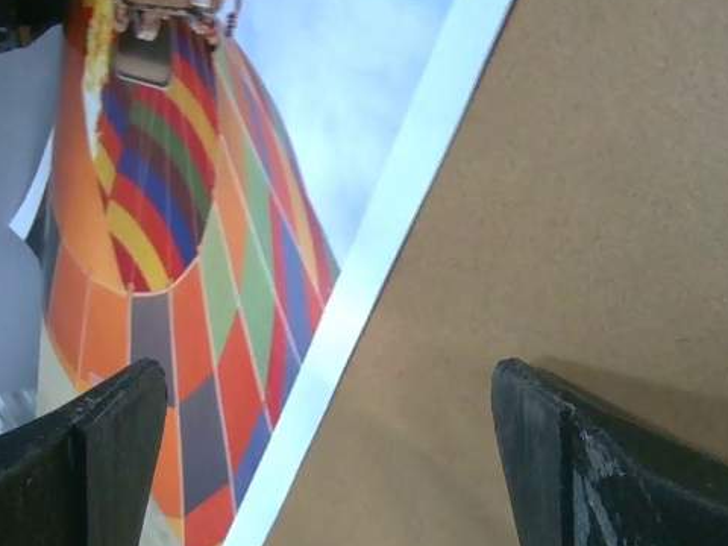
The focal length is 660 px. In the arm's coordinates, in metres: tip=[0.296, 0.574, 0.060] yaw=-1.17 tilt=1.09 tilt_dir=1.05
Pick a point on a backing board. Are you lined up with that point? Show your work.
Backing board: at (666, 232)
Spot straight below the gripper: (424, 355)
Gap right in the picture ≈ 0.059 m
Gap up in the picture ≈ 0.031 m
Picture right, in the arm's axes = (cos(yaw), sin(yaw)) = (cos(-1.17), sin(-1.17)) = (0.390, -0.921)
Picture up, in the arm's axes = (-sin(yaw), cos(yaw)) = (0.921, 0.390)
Move = gap right × picture right + gap up × picture up = 0.059 × (0.390, -0.921) + 0.031 × (0.921, 0.390) = (0.052, -0.042) m
Target = tip + move = (0.296, 0.574) + (0.052, -0.042) = (0.348, 0.532) m
Distance to move = √(0.052² + (-0.042)²) = 0.067 m
Lined up (within 0.02 m)? 0.067 ≥ 0.02, so no
